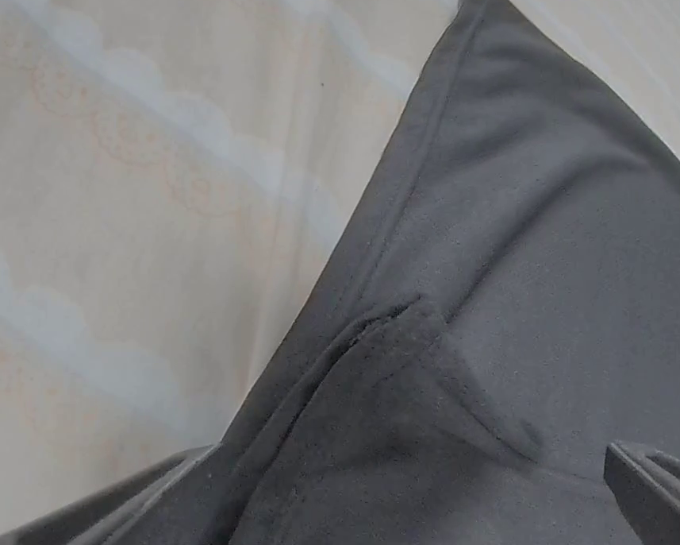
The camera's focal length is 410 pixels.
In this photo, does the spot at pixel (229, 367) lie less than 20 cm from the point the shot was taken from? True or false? True.
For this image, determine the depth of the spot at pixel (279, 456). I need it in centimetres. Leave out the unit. 11.2
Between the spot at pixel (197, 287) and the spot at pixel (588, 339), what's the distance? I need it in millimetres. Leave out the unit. 162
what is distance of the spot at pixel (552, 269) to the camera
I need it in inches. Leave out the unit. 6.5
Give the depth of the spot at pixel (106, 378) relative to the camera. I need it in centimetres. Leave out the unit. 10.7
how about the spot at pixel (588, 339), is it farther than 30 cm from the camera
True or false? False.
